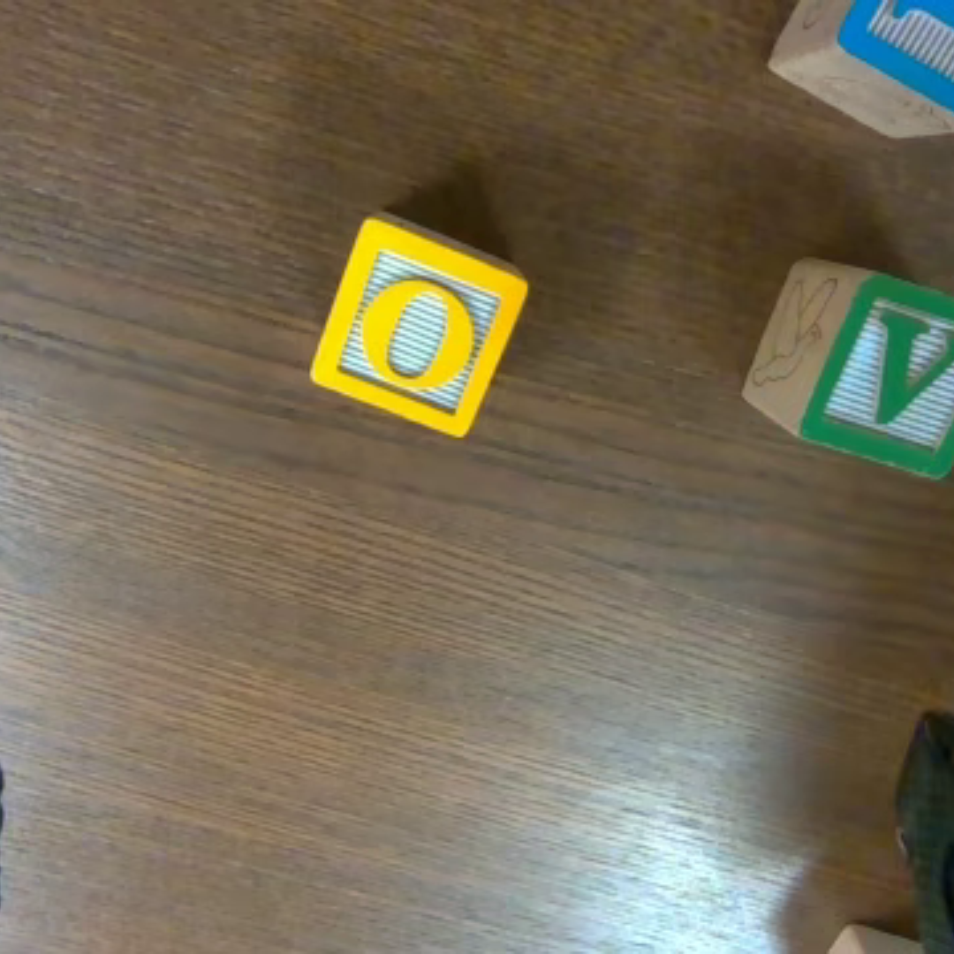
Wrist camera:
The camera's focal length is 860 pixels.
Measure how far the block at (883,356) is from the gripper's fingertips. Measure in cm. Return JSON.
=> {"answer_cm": 11.1}
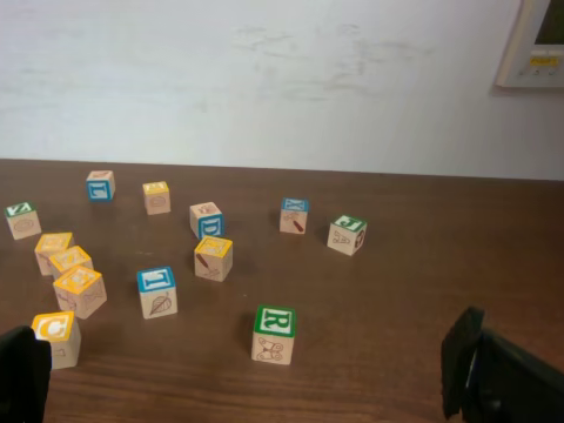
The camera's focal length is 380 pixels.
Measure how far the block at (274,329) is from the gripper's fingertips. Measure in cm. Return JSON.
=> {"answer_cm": 20.0}
